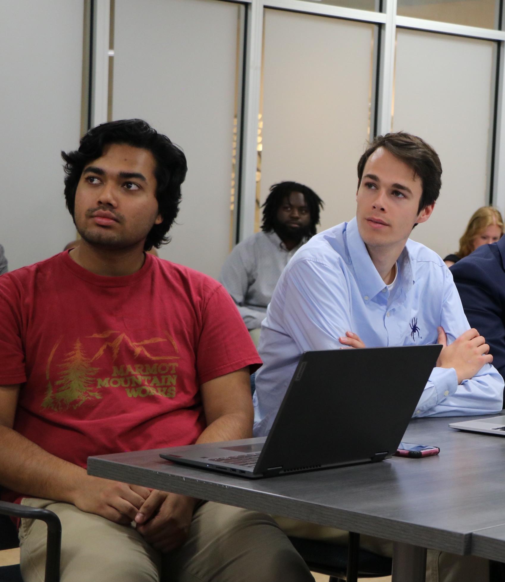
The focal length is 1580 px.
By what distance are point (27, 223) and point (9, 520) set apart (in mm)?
6553

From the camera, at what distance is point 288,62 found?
11.5 m

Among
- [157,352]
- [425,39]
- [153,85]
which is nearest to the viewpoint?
[157,352]

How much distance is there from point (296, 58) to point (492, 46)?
2.31 metres

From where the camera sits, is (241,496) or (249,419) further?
(249,419)

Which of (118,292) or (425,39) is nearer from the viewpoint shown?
(118,292)

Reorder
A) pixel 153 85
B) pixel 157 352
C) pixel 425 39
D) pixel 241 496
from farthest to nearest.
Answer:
pixel 425 39 → pixel 153 85 → pixel 157 352 → pixel 241 496

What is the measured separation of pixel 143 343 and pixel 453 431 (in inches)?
28.4

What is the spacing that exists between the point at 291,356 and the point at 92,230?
78 cm

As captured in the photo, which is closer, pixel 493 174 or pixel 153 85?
pixel 153 85

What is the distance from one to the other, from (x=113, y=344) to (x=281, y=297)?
0.91m

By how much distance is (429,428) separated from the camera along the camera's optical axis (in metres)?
3.39

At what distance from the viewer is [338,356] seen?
2.31 meters

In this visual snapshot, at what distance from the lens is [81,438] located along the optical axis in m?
3.32

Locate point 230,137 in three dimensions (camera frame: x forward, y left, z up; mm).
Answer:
(11146, 152, 1078)

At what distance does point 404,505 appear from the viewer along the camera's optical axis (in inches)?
80.8

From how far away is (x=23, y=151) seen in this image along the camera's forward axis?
384 inches

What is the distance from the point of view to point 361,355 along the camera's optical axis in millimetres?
2392

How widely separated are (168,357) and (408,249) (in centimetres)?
130

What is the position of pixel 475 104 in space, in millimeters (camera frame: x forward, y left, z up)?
(13019, -1832, 1533)

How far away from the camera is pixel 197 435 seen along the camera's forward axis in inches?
140

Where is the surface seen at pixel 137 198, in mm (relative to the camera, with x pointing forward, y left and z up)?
(3768, 273, 221)

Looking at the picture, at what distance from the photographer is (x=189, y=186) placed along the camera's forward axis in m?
10.8
